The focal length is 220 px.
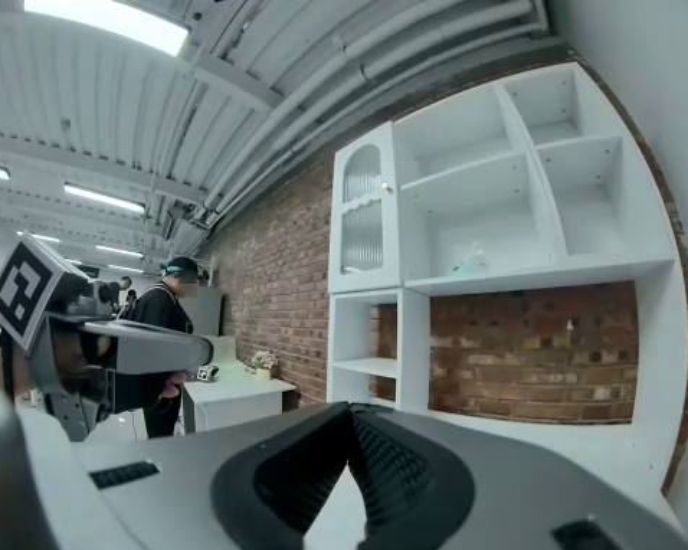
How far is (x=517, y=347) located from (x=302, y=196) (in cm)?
163.2

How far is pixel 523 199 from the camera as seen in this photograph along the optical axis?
24.08 inches

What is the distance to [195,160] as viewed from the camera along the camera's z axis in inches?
84.62

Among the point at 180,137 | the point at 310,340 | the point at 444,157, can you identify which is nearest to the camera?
the point at 444,157

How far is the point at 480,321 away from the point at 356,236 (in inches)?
21.61

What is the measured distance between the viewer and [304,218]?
157.5cm

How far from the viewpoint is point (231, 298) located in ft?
7.459

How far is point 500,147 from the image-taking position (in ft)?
2.252

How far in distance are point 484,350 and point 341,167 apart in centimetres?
91.5

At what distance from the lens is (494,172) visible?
531 millimetres

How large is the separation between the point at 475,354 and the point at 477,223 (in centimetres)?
47.9

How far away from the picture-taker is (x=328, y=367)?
2.415 ft

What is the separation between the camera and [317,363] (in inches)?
47.12

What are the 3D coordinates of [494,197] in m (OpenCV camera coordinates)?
(0.514, -0.276, 0.649)

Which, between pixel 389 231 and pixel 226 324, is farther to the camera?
pixel 226 324

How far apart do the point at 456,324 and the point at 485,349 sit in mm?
141

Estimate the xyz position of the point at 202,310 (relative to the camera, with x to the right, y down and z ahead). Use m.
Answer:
(-1.588, 0.367, 2.168)

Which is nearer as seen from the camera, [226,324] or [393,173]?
[393,173]

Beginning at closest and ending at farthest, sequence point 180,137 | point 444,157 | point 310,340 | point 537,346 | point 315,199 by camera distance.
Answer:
point 537,346 < point 444,157 < point 310,340 < point 315,199 < point 180,137

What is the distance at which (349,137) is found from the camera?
143.6 cm

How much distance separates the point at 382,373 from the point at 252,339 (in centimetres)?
152.3

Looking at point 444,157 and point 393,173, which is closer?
point 393,173

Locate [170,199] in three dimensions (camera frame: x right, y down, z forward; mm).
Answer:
(-2684, -1230, 2828)
